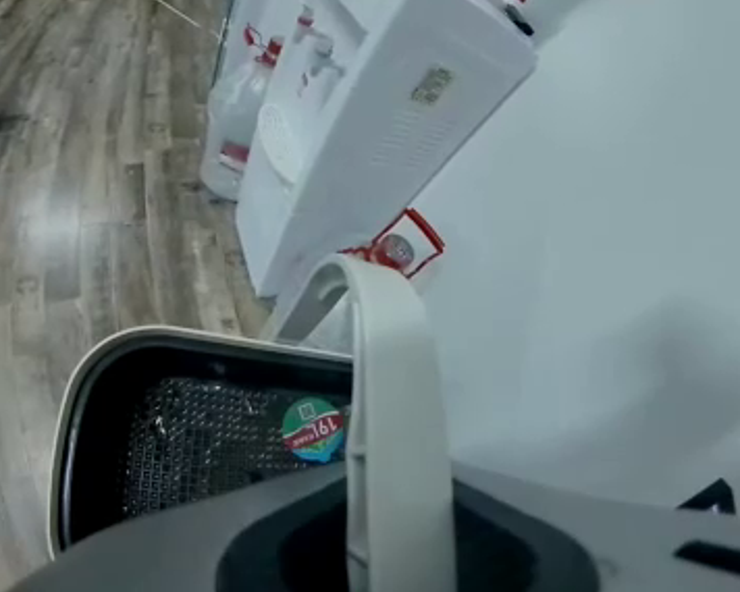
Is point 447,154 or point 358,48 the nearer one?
point 358,48

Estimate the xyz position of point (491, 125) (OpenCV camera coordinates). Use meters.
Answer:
(0.220, -0.317, 0.516)

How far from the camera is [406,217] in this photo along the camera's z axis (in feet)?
1.879

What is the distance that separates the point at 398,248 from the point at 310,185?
0.191 m

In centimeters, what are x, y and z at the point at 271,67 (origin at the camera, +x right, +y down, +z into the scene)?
(-25.1, -56.9, 67.5)

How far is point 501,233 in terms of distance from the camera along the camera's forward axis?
1.789 feet

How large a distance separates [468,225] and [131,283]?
0.857 metres

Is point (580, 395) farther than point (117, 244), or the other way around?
point (117, 244)

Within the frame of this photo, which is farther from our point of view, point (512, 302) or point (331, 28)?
point (512, 302)

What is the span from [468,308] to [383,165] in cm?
33.5

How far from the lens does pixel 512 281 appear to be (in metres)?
0.544

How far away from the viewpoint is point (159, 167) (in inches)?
36.39

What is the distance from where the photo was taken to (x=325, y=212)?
63.2 cm

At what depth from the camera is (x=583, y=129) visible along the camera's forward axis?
38.9 cm

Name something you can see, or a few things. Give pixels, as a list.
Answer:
- container (196, 431)

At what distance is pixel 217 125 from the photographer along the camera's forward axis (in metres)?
0.758

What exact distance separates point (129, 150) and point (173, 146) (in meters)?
0.154

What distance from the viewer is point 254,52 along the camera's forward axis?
2.140ft
